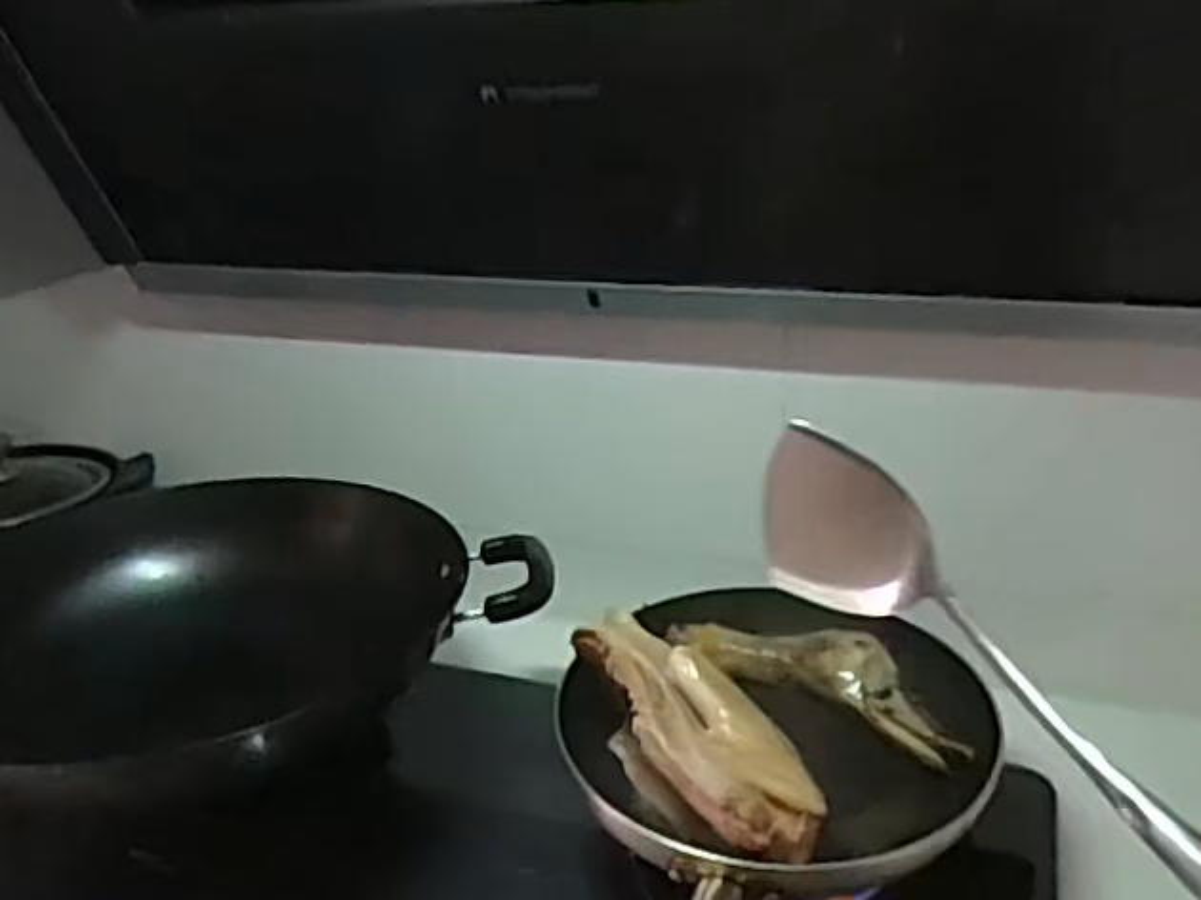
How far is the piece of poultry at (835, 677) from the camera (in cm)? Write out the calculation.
Opposite edges: (676, 625), (969, 759)
Actual size ≈ 22.3 cm
Size in pixels = √((969 − 676)² + (759 − 625)²) = 322 px
Focal length ≈ 1120 px
Distance = focal length × actual size / size in pixels = 1120 × 22.3 / 322 = 77.6 cm
